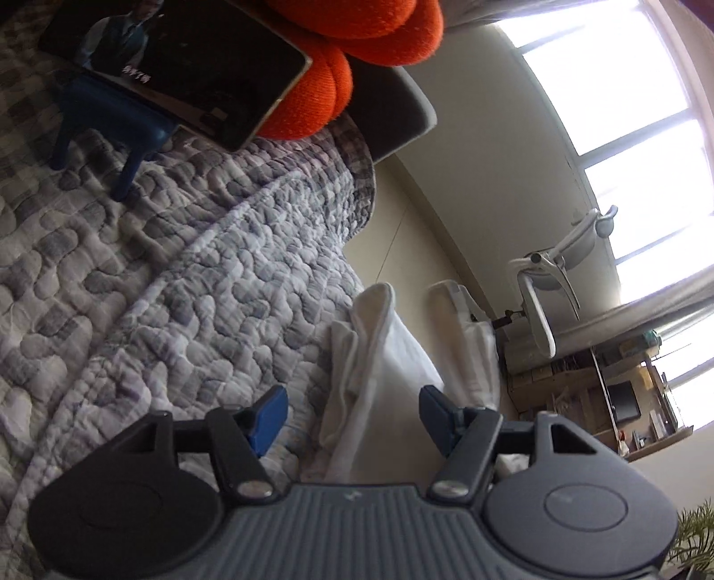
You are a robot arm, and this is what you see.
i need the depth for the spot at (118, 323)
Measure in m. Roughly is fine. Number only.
0.13
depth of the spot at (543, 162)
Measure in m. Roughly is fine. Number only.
1.61
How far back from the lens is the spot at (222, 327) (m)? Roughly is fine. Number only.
0.18
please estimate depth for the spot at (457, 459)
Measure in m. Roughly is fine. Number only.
0.07
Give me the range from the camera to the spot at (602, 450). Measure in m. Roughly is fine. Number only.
0.06
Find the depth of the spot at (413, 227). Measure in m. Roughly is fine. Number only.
1.82
